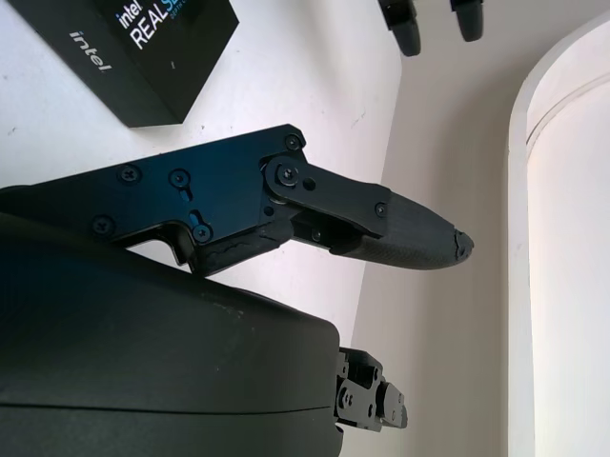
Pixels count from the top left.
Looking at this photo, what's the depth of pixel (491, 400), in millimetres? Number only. 594
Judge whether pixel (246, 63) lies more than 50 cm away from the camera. No
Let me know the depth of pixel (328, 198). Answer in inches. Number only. 3.7
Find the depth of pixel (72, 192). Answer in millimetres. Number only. 70
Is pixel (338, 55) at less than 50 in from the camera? Yes
